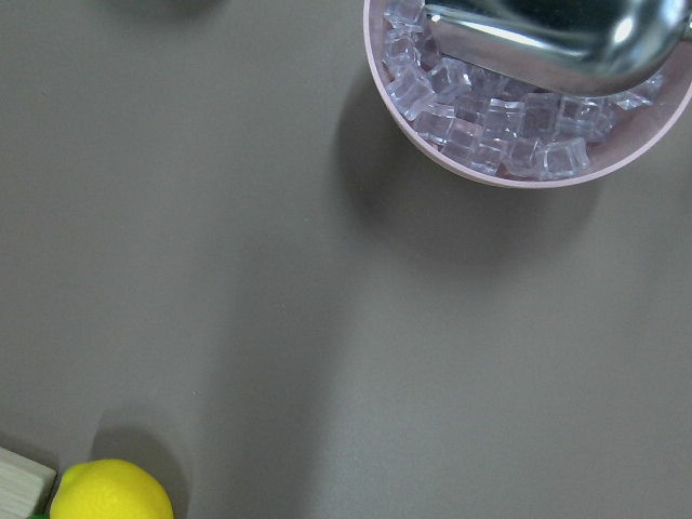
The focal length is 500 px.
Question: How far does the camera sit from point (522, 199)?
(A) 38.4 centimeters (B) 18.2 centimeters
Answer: A

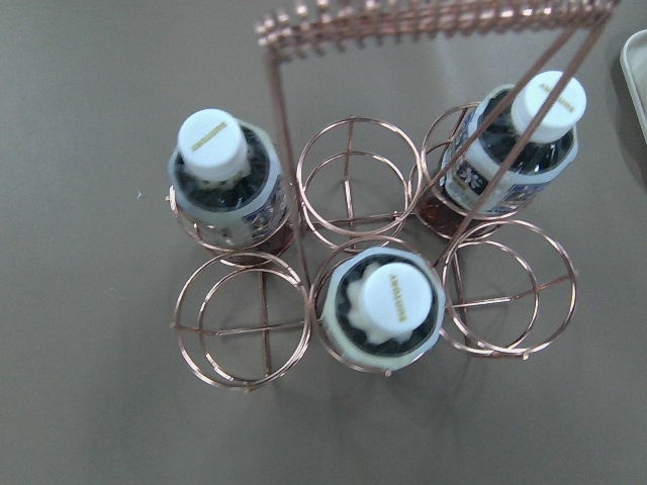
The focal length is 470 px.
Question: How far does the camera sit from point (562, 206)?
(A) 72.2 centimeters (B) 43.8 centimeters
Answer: B

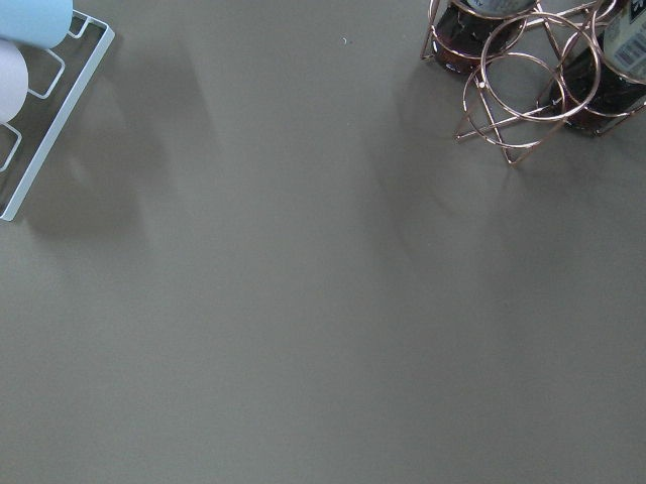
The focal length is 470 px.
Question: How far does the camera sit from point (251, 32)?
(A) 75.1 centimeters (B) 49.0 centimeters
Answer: B

